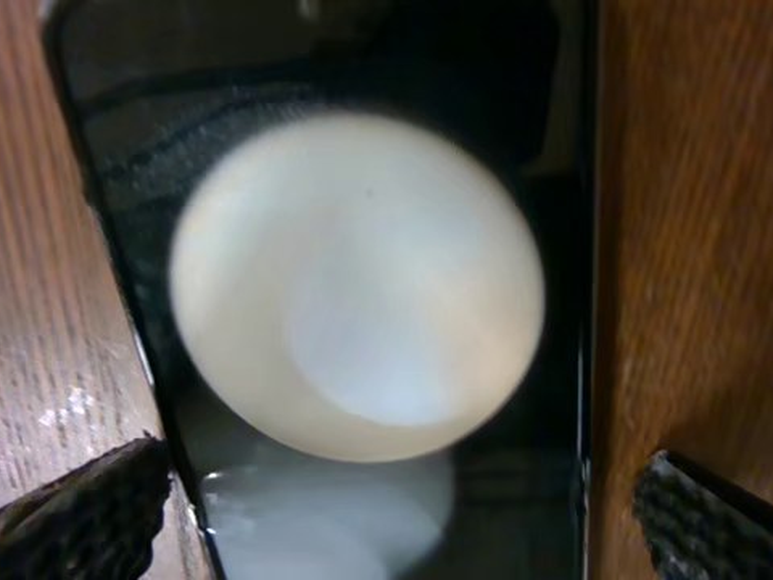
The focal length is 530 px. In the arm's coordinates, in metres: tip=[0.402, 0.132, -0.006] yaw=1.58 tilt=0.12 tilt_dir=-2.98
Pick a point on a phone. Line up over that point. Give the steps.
Phone: at (181, 73)
Going straight down, the gripper lands at: (408, 475)
Gap right in the image ≈ -0.032 m
Gap up in the image ≈ 0.068 m
Image right, in the arm's axes = (cos(yaw), sin(yaw)) = (cos(1.58), sin(1.58)) = (-0.009, 1.000)
Image up, in the arm's axes = (-sin(yaw), cos(yaw)) = (-1.000, -0.009)
Move = gap right * image right + gap up * image up = -0.032 * (-0.009, 1.000) + 0.068 * (-1.000, -0.009) = (-0.068, -0.033) m
Goal = tip + move = (0.402, 0.132) + (-0.068, -0.033) = (0.334, 0.099) m
Length of the move = sqrt((-0.068)^2 + (-0.033)^2) = 0.076 m
Lined up to begin with (within 0.02 m)? 0.076 >= 0.02, so no
